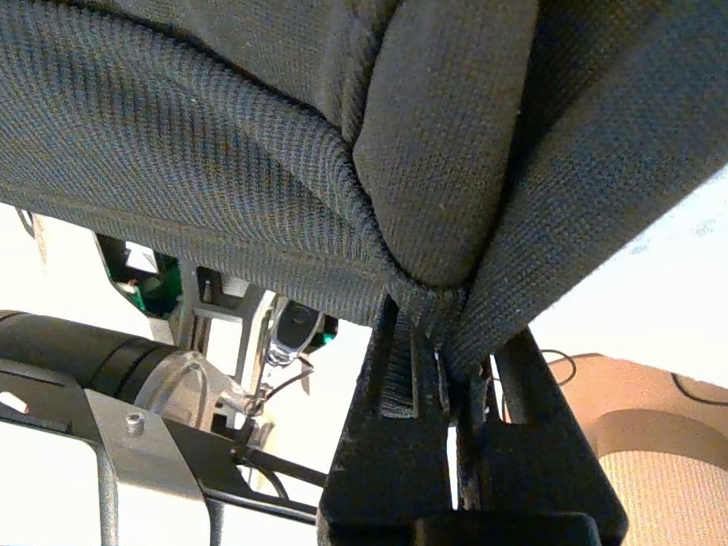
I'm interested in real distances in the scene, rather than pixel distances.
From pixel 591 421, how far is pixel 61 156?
41.33 inches

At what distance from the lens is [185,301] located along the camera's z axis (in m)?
0.721

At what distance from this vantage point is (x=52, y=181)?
15.4cm

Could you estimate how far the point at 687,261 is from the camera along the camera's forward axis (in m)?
0.123

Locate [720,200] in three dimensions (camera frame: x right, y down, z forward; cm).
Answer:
(7.8, -1.6, 10.7)

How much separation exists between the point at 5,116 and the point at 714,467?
1.132m

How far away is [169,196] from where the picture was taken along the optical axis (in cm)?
13.6

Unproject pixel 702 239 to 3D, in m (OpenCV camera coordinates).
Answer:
(0.081, -0.008, 0.117)

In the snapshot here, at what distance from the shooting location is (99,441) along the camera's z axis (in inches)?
12.04

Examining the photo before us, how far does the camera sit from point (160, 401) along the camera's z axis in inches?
15.25

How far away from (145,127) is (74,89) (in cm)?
1.8

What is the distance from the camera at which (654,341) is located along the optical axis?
163 mm

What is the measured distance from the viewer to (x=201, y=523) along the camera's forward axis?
28.0 cm

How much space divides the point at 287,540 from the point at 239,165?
23.3cm

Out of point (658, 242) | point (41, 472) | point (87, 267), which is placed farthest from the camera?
point (87, 267)

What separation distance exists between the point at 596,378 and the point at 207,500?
0.840m

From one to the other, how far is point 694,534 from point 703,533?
0.068 ft

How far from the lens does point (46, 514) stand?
0.278 meters

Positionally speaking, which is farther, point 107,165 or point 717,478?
point 717,478

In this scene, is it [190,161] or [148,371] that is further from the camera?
[148,371]

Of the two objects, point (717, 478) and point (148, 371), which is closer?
point (148, 371)

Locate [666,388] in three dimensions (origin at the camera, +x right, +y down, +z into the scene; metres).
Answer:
(0.560, 0.213, 0.909)

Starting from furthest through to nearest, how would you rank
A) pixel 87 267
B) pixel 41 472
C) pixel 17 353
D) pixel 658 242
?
pixel 87 267
pixel 17 353
pixel 41 472
pixel 658 242
